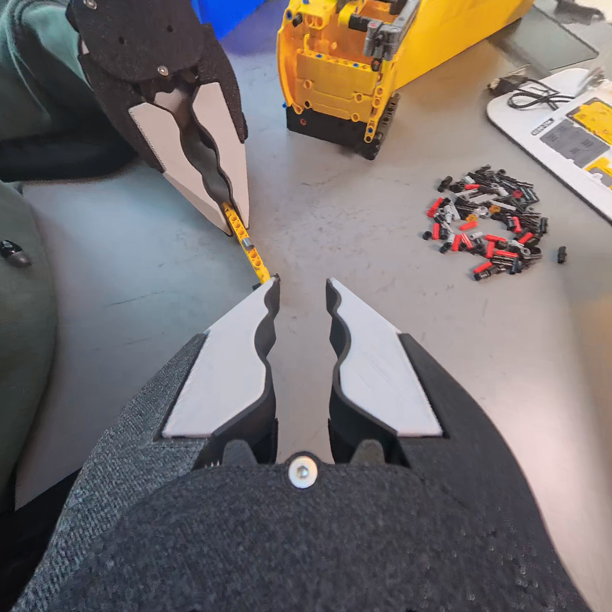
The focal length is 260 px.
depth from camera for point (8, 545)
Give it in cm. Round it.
Somewhere near 14 centimetres.

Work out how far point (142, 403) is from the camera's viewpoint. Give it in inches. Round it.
It's about 3 inches away.

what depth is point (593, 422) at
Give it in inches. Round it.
Close to 7 inches.

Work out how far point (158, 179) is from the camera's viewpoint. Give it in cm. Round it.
26 centimetres from the camera.

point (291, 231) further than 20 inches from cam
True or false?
False

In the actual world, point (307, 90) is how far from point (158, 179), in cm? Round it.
Roughly 17 centimetres.

